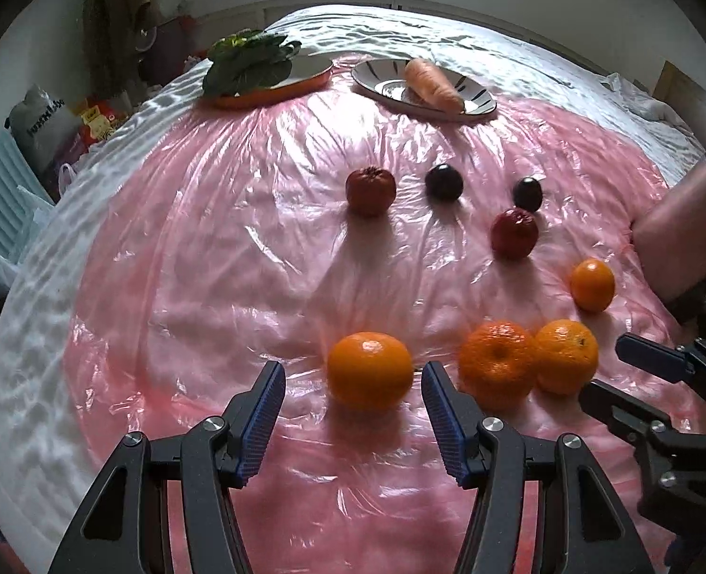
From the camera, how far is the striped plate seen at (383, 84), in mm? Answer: 323 millimetres.
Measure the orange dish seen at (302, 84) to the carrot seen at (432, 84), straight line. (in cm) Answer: 14.3 centimetres.
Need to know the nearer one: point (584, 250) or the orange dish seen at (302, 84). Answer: Point (584, 250).
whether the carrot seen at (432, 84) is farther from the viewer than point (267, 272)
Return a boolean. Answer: True
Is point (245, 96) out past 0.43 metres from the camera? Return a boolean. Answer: False
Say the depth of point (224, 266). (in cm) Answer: 15.5 centimetres.
